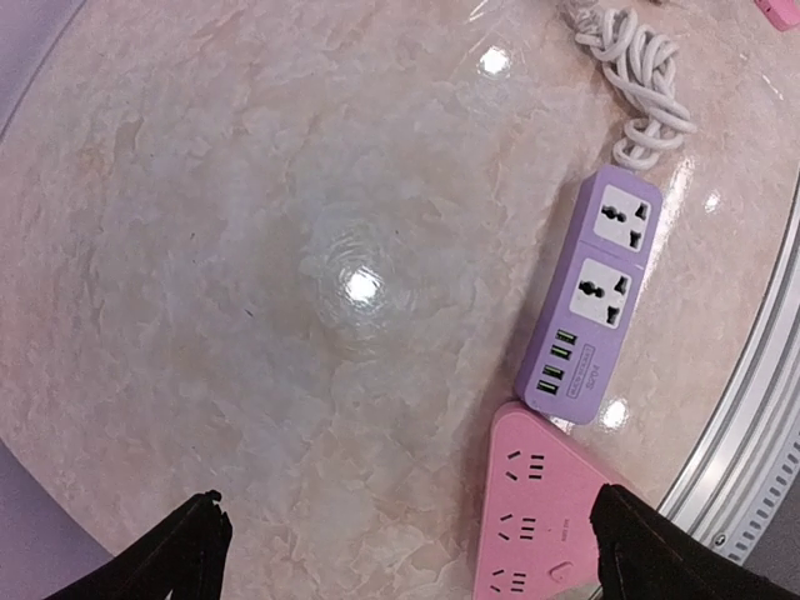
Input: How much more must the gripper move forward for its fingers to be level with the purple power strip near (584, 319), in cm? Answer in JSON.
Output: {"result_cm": 15.3}
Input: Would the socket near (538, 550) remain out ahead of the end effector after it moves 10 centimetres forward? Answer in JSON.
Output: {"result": false}
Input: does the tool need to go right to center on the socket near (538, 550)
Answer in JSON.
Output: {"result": true}
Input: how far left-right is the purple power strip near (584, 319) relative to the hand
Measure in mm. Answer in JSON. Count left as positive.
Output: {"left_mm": -107}
